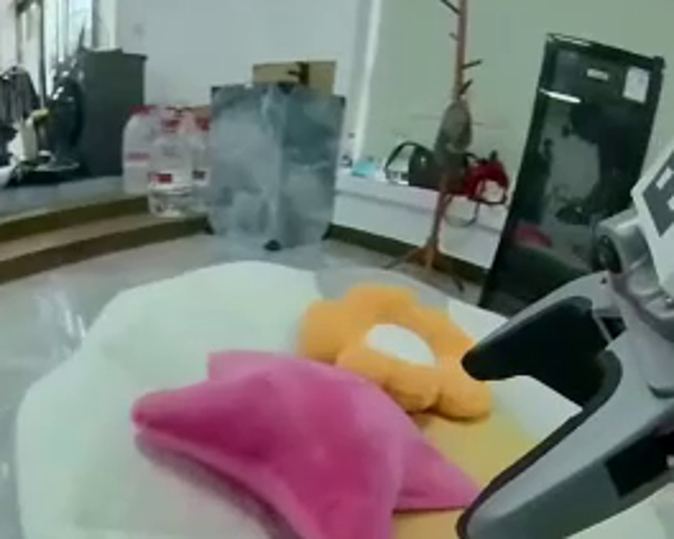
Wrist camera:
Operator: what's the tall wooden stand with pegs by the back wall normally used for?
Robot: Hanging coats and bags
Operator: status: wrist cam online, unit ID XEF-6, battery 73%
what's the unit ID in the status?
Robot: XEF-6
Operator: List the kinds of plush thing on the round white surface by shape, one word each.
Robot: star, flower
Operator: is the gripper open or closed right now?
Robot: It's open
Operator: From the camera, how far is the spot at pixel (x=294, y=297), in inches? A rough figure will do. Leave out the unit.
Robot: 29
Operator: Tell me how far into the scene the spot at pixel (x=358, y=499) sits, measured from the camera. I need it in inches. A rough figure will do. Leave out the unit.
Robot: 11
Operator: Estimate the camera's range to the spot at pixel (x=179, y=499). I need it in inches. A rough figure will do. Leave out the unit.
Robot: 10
Operator: depth from camera for the pink star near (x=279, y=450)
I need it in inches. A rough figure will do. Leave out the unit.
Robot: 12
